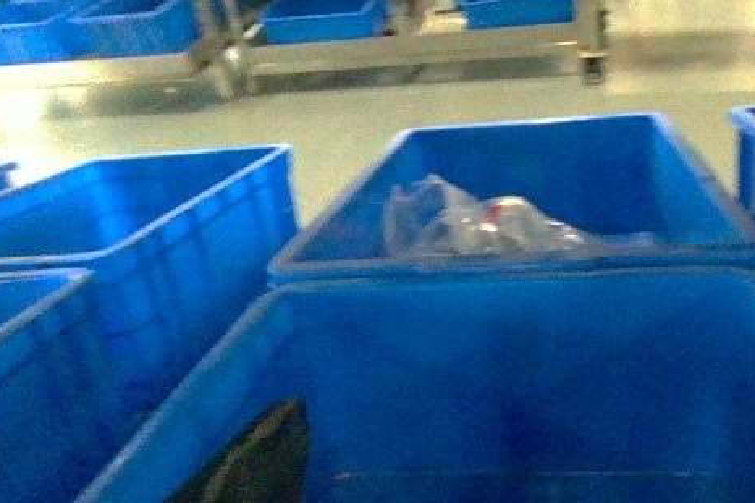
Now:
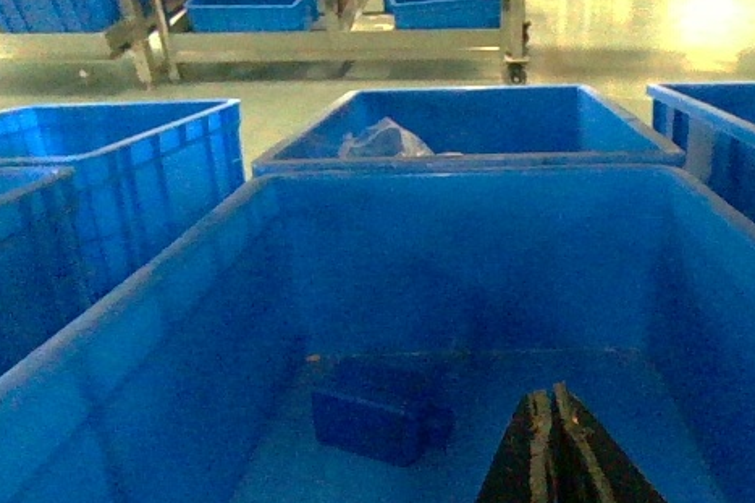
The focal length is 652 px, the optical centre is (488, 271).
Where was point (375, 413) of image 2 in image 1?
out of view
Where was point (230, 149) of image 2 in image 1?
[280, 199]
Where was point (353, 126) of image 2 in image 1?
[402, 177]
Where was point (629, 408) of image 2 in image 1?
out of view
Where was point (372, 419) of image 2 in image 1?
out of view
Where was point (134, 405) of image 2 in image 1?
out of view
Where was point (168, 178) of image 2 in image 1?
[210, 249]
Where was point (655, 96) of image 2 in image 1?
[740, 125]
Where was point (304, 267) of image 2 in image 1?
[328, 384]
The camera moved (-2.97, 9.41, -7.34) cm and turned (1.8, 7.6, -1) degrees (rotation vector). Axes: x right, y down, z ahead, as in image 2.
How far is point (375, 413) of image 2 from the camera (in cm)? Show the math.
Match in image 1: out of view, so can't triangulate
Estimated depth ≈ 40.7 cm
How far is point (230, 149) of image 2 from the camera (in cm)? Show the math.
Match in image 1: (280, 199)
Lens distortion: small
Without the rotation = (280, 199) rotated by (-1.8, -7.6, 1) degrees = (182, 212)
Disparity in y = 212 − 149 = 63 px
Pixels from centre = 212 − 271 = -59 px
Depth = (focal length × move down − pixels from centre × move ahead) ÷ disparity = (652 × 9.41 − (-59) × (-7.34)) ÷ 63 = (6135.32 − 433.06) ÷ 63 = 5702.26 ÷ 63 = 90.5 cm
